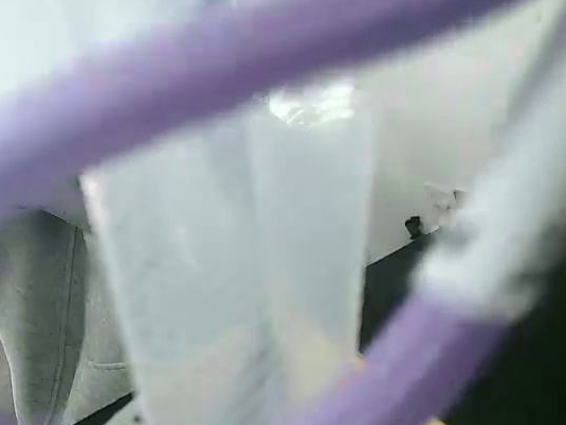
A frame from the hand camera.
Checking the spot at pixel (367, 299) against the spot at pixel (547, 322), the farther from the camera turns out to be the spot at pixel (367, 299).
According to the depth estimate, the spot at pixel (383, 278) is 450mm from the camera.
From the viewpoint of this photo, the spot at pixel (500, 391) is 276mm away.
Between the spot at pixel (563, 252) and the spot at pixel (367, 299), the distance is 161mm.
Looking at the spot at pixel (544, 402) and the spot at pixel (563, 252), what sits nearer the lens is the spot at pixel (544, 402).
